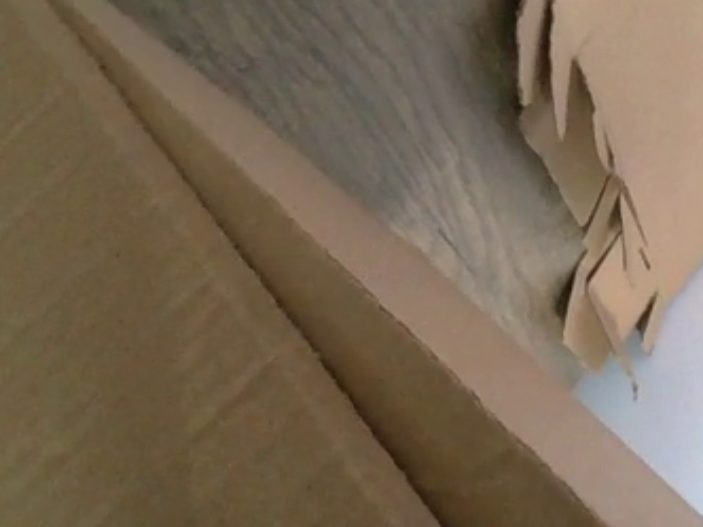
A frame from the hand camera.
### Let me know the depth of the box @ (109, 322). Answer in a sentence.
The z-distance from the camera to the box @ (109, 322) is 4.6 in.

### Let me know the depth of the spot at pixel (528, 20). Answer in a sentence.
The z-distance from the camera to the spot at pixel (528, 20) is 14.4 in.

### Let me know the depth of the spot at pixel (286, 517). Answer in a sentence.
The z-distance from the camera to the spot at pixel (286, 517) is 3.9 in.

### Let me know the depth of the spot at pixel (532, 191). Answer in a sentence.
The z-distance from the camera to the spot at pixel (532, 191) is 19.4 in.

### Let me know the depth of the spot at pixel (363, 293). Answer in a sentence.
The z-distance from the camera to the spot at pixel (363, 293) is 4.2 in.

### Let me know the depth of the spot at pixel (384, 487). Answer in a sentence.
The z-distance from the camera to the spot at pixel (384, 487) is 3.8 in.

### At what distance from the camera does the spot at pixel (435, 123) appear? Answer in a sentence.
The camera is separated from the spot at pixel (435, 123) by 14.9 in.

